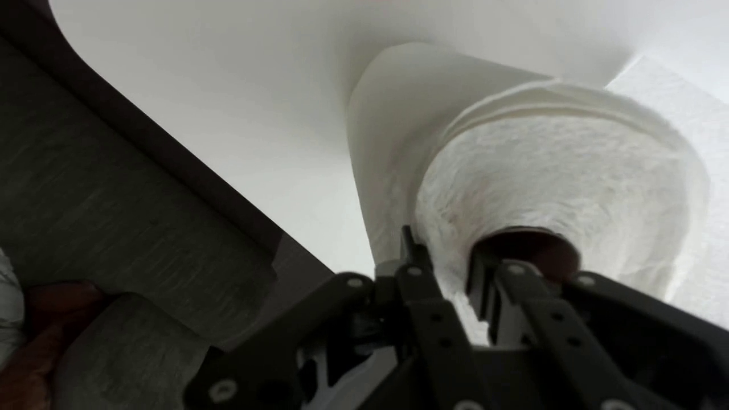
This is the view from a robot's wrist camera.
Is point x=74, y=81 nearer the camera than point x=677, y=74, or is it the reverse?
Answer:
Looks like point x=677, y=74.
Which is closer: point x=477, y=158, point x=164, y=108?
Answer:
Point x=477, y=158, I think.
Point x=443, y=271 is less than 25 cm from camera, true? Yes or no?
Answer:
yes
Of the two, point x=648, y=96 and point x=1, y=96, which is closest to the camera?
Answer:
Should be point x=648, y=96.
